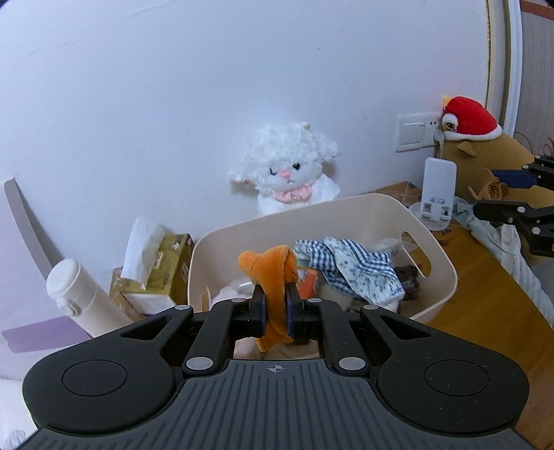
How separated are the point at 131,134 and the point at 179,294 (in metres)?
0.280

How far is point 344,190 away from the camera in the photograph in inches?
22.24

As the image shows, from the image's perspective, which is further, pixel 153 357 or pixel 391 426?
pixel 153 357

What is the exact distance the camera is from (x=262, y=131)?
35.7cm

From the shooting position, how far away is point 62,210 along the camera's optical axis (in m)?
0.398

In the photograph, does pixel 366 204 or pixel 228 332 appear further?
pixel 366 204

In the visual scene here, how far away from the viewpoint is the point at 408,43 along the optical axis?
15.13 inches

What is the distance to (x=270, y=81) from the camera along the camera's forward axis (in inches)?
14.70

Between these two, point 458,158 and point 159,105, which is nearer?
point 159,105

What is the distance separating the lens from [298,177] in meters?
0.374

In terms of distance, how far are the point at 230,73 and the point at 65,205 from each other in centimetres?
41.1

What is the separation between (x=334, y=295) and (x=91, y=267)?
54.3cm

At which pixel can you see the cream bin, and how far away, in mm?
[439,263], 275 mm

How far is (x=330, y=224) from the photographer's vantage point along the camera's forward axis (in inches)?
15.41

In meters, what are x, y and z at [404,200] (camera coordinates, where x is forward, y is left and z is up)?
(0.554, -0.301, 0.062)

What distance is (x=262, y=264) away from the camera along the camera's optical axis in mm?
124

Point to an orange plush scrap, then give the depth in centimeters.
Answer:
(273, 277), 12.2 centimeters

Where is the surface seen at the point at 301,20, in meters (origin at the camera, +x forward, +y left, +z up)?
(0.316, -0.040, 0.330)

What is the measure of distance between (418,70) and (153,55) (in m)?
0.524
